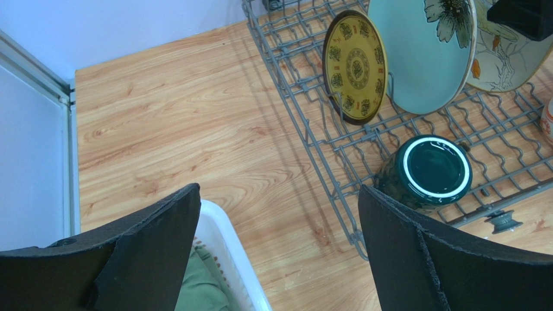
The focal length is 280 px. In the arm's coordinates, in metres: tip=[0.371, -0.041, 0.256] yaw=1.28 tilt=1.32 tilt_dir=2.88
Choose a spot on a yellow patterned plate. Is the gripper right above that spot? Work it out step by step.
Yellow patterned plate: pixel (354, 52)
Going straight down, the gripper lands at: (297, 251)
Error right in the picture ≈ 0.086 m
Error up in the picture ≈ 0.251 m
Picture right, in the arm's axes = (cos(yaw), sin(yaw)) = (cos(1.28), sin(1.28)) = (0.287, 0.958)
Picture up, in the arm's axes = (-sin(yaw), cos(yaw)) = (-0.958, 0.287)
Move = error right * picture right + error up * picture up = 0.086 * (0.287, 0.958) + 0.251 * (-0.958, 0.287) = (-0.216, 0.154) m
Goal = tip + move = (0.371, -0.041) + (-0.216, 0.154) = (0.155, 0.113) m
Distance to move = sqrt((-0.216)^2 + 0.154^2) = 0.265 m
Lined up (within 0.02 m)? 0.265 >= 0.02, so no
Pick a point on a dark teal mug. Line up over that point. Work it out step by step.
Dark teal mug: pixel (423, 177)
Going straight down, the gripper lands at: (297, 251)
Error right in the picture ≈ 0.142 m
Error up in the picture ≈ 0.066 m
Picture right, in the arm's axes = (cos(yaw), sin(yaw)) = (cos(1.28), sin(1.28)) = (0.287, 0.958)
Picture up, in the arm's axes = (-sin(yaw), cos(yaw)) = (-0.958, 0.287)
Move = error right * picture right + error up * picture up = 0.142 * (0.287, 0.958) + 0.066 * (-0.958, 0.287) = (-0.022, 0.155) m
Goal = tip + move = (0.371, -0.041) + (-0.022, 0.155) = (0.349, 0.114) m
Distance to move = sqrt((-0.022)^2 + 0.155^2) = 0.157 m
Already lined up (within 0.02 m)? 0.157 >= 0.02, so no
